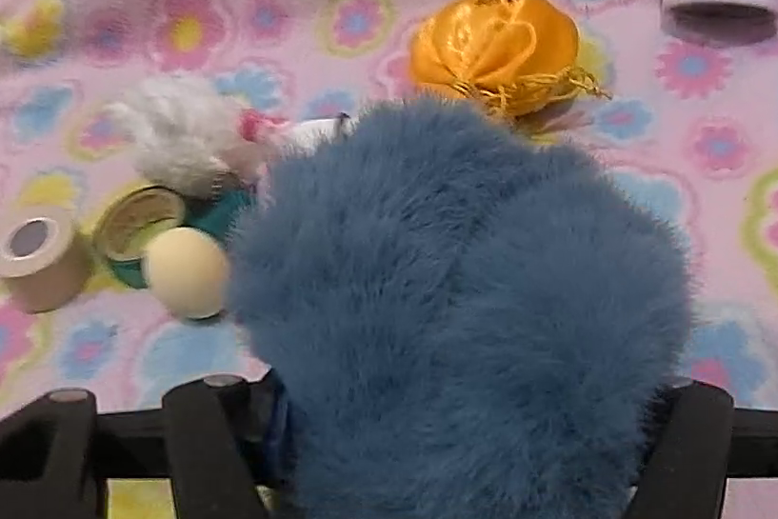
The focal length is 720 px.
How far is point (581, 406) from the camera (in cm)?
9.2
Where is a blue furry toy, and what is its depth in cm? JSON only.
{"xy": [471, 312], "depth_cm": 10.1}
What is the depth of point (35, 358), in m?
0.265
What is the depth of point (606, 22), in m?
0.378
